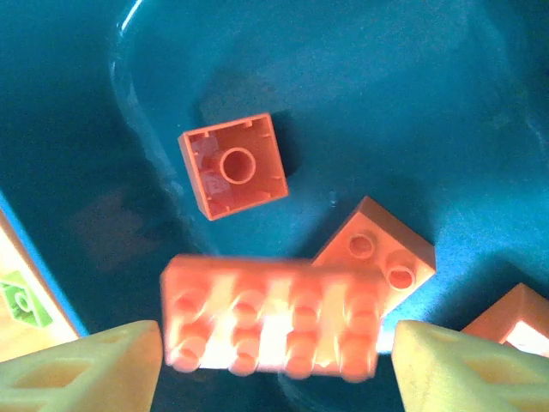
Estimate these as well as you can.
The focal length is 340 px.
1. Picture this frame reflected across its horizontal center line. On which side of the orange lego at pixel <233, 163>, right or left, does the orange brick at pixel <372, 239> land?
right
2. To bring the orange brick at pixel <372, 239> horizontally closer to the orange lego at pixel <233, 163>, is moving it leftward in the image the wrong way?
no
